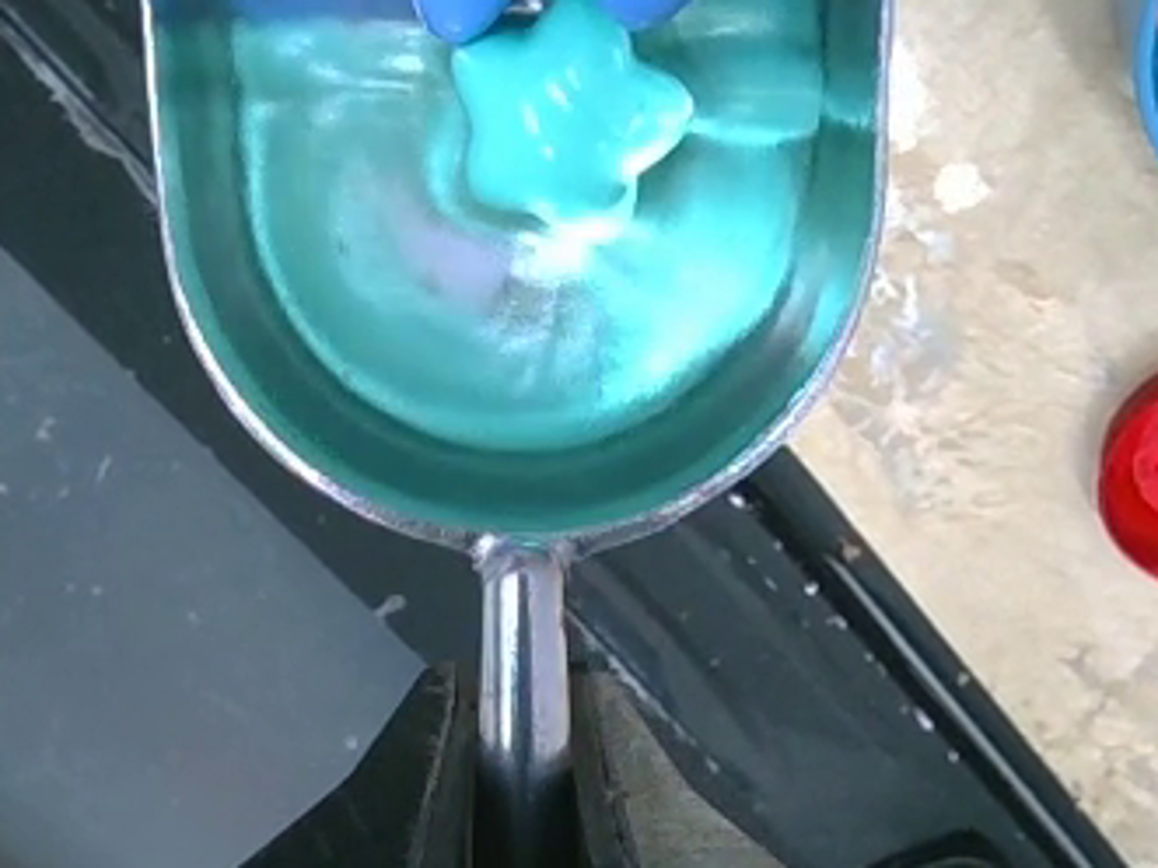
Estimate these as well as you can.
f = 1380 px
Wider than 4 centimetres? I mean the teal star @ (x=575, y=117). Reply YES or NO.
NO
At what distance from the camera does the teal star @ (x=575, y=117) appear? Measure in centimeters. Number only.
11.2
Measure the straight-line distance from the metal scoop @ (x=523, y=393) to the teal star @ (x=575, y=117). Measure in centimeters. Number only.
2.3
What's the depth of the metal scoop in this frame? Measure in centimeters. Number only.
11.6
